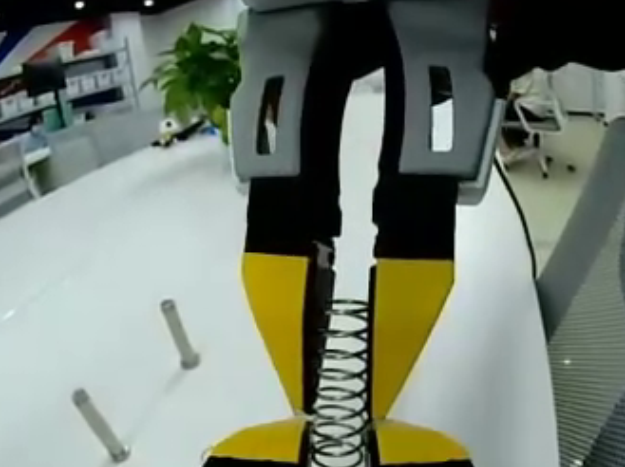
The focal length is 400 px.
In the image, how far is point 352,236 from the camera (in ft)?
1.539

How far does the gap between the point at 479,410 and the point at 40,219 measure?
3.124ft

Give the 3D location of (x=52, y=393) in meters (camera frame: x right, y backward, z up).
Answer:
(-0.227, -0.274, -0.136)

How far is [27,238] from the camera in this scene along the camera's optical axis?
0.683 m

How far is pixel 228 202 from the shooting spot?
2.141 feet

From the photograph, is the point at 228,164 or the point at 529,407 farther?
the point at 228,164

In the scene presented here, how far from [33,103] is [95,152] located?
11.289ft

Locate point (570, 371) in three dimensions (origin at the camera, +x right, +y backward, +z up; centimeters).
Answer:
(18.7, -23.8, -10.2)

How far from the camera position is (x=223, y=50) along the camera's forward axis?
0.744 meters

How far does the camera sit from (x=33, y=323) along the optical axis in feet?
1.252

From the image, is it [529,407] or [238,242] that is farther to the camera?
[238,242]

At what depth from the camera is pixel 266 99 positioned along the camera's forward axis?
0.120m

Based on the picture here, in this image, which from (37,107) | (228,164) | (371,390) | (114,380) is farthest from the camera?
(37,107)

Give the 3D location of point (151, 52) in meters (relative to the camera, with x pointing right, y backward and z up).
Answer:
(-2.841, -6.057, 3.103)

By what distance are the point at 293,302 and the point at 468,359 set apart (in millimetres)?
201

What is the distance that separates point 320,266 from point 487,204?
0.446 metres

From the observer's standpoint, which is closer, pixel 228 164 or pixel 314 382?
pixel 314 382

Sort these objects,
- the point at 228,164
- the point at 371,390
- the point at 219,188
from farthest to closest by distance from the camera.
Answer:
1. the point at 228,164
2. the point at 219,188
3. the point at 371,390

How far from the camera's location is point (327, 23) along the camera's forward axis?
4.53 inches

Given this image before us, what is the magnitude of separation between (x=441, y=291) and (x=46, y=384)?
0.354 m

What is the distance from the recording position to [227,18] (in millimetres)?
5833

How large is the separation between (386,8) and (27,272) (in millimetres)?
645

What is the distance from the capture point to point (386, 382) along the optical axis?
0.333 ft
